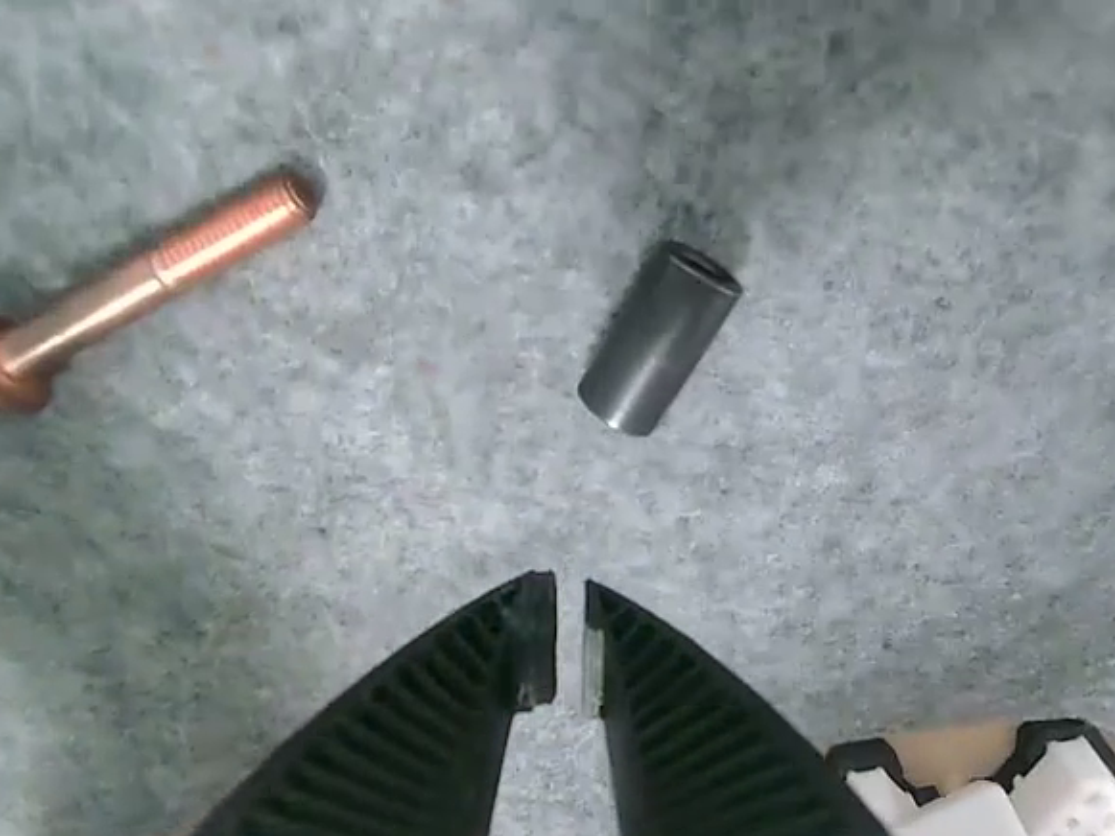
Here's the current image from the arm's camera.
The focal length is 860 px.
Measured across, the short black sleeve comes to 1.8 cm.
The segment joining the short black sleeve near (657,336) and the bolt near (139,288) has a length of 9.4 cm.
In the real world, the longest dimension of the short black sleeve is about 3.7 cm.
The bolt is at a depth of 15.6 cm.
